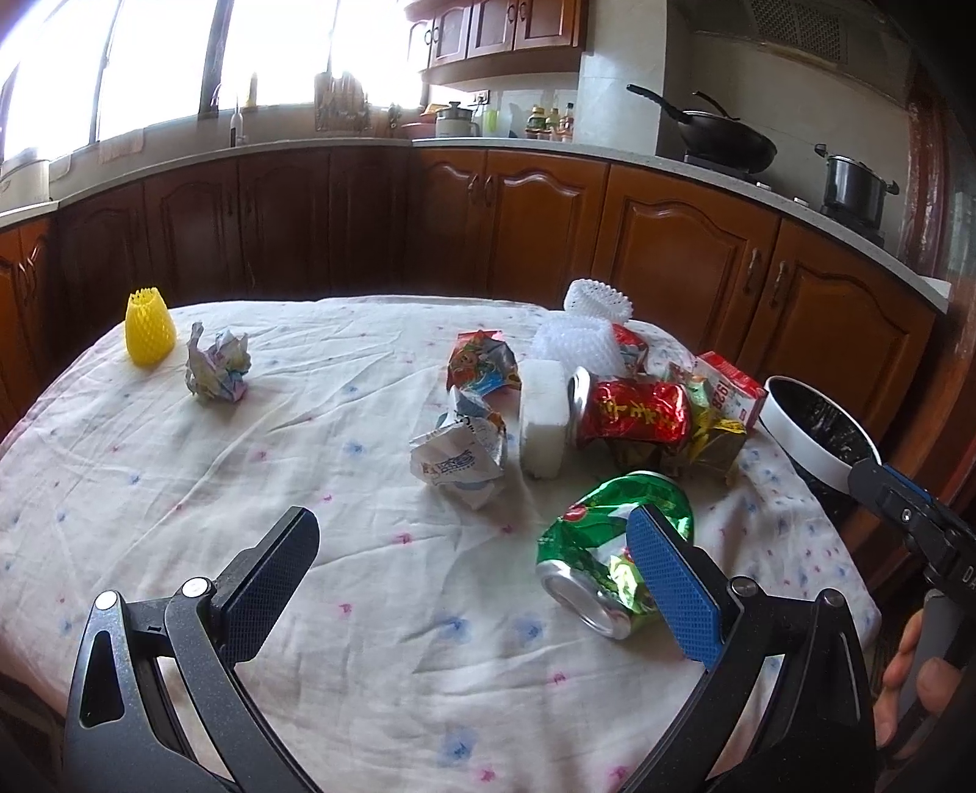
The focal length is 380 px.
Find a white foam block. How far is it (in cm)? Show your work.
Position in the image: (543, 420)
Opposite edges: (518, 418), (570, 419)
Size in the image = √((570 - 518)² + (419 - 418)²) = 52 px
True size ≈ 3.1 cm
Depth = focal length × true size / size in the image = 380 × 3.1 / 52 = 22.7 cm
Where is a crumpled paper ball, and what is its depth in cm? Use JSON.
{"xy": [218, 369], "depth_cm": 25.9}
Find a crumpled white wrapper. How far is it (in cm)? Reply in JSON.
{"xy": [461, 454], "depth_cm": 20.0}
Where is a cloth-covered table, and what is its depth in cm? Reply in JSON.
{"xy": [244, 487], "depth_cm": 20.8}
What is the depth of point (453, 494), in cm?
22.6
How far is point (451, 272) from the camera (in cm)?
135.8
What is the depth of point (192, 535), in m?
0.169
